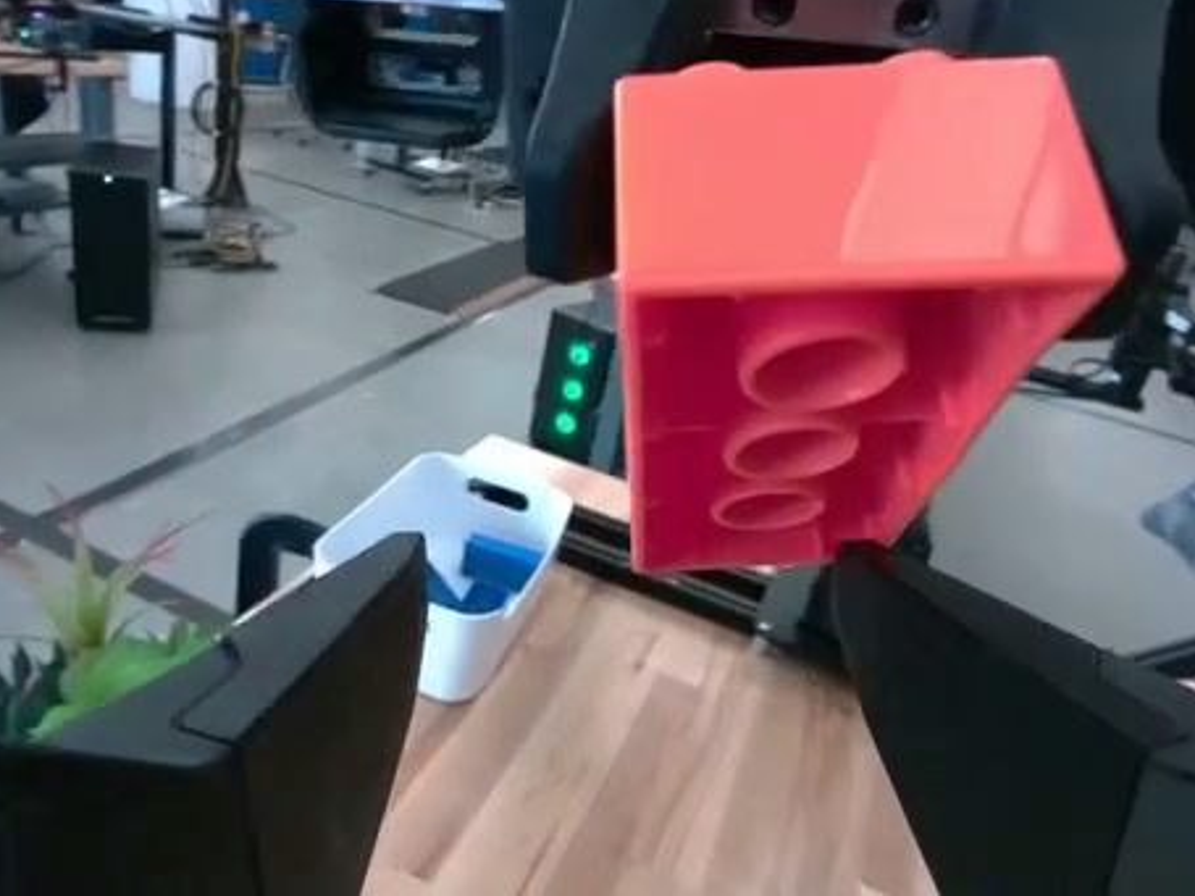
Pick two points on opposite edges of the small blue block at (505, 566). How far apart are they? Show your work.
Actual size: about 5.9 cm
Edge pixels: (462, 553), (530, 574)
Apparent size = sqrt((530 - 462)^2 + (574 - 553)^2) = 71 px
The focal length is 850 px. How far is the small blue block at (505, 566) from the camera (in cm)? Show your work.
Distance = focal length * actual size / apparent size = 850 * 5.9 / 71 = 70.6 cm
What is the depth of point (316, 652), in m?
0.073
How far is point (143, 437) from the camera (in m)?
2.582
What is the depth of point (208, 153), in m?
4.880
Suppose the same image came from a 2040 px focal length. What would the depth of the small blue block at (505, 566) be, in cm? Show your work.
Distance = focal length * actual size / apparent size = 2040 * 5.9 / 71 = 169.5 cm
